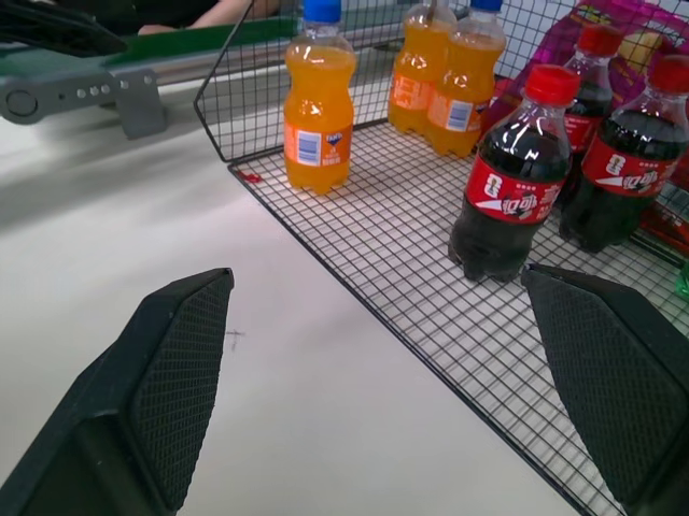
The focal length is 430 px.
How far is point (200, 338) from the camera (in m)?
0.080
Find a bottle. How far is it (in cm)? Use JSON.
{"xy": [522, 161], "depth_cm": 26.4}
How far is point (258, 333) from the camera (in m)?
0.279
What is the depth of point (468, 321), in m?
0.303
